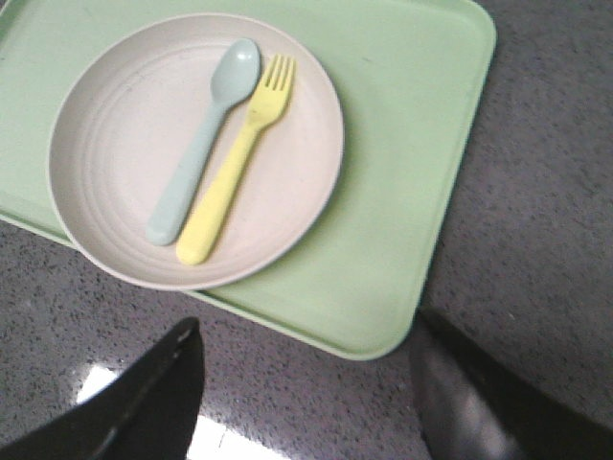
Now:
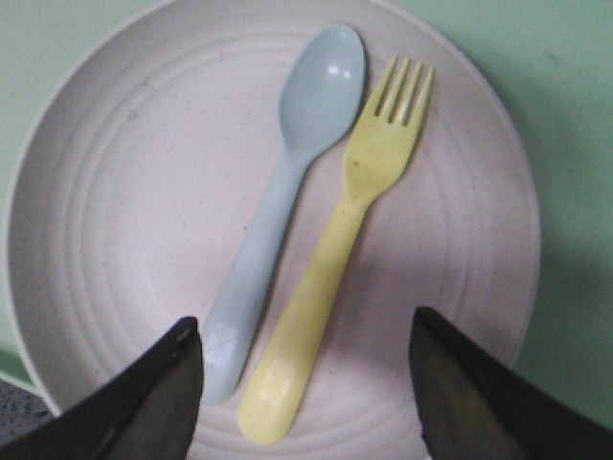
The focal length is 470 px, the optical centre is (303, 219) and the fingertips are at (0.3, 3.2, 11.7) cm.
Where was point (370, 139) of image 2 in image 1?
[262, 99]
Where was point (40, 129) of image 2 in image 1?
[76, 87]
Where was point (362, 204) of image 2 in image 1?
[255, 129]
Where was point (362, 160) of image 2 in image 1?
[257, 110]
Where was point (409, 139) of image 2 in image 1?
[283, 97]
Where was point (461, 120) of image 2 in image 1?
[312, 89]
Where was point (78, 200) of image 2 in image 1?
[92, 134]
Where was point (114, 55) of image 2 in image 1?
[121, 53]
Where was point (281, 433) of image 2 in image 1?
[202, 258]
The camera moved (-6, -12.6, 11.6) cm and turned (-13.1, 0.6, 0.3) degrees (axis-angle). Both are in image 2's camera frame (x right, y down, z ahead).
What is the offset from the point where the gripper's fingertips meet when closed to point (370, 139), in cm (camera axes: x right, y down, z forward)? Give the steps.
In image 1: (262, 99)
Lens distortion: small
Without the rotation = (262, 99) rotated by (13.1, -0.6, -0.3) degrees = (252, -25)
Parallax in y = -25 - 139 = -164 px
Pixels from centre = -25 - 219 = -244 px
Depth = (focal length × move down - pixels from centre × move ahead) / parallax = (470 × (-12.6) - (-244) × 11.6) / (-164) = (-5922 - (-2830.4)) / (-164) = -3091.6 / (-164) = 18.9 cm
Right of the camera = (x - centre x) × depth / focal length = (370 - 303) × 18.9 / 470 = 2.7 cm
Down from the camera = (y - centre y) × depth / focal length = (139 - 219) × 18.9 / 470 = -3.2 cm
From the fingertips = (right, down, depth) - fingertips = (2.7, -3.2, 18.9) - (0.3, 3.2, 11.7) = (2.4, -6.4, 7.2) cm
Would closing now pinch that exact spot? no
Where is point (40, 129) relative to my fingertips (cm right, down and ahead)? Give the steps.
In image 1: (76, 87)
Lens distortion: small
Without the rotation = (76, 87) rotated by (13.1, -0.6, -0.3) degrees = (46, -39)
Parallax in y = -39 - 129 = -168 px
Pixels from centre = -39 - 219 = -258 px
Depth = (focal length × move down - pixels from centre × move ahead) / parallax = (470 × (-12.6) - (-258) × 11.6) / (-168) = (-5922 - (-2992.8)) / (-168) = -2929.2 / (-168) = 17.4 cm
Right of the camera = (x - centre x) × depth / focal length = (40 - 303) × 17.4 / 470 = -9.7 cm
Down from the camera = (y - centre y) × depth / focal length = (129 - 219) × 17.4 / 470 = -3.3 cm
From the fingertips = (right, down, depth) - fingertips = (-9.7, -3.3, 17.4) - (0.3, 3.2, 11.7) = (-10.0, -6.5, 5.7) cm
Would closing now pinch that exact spot? no
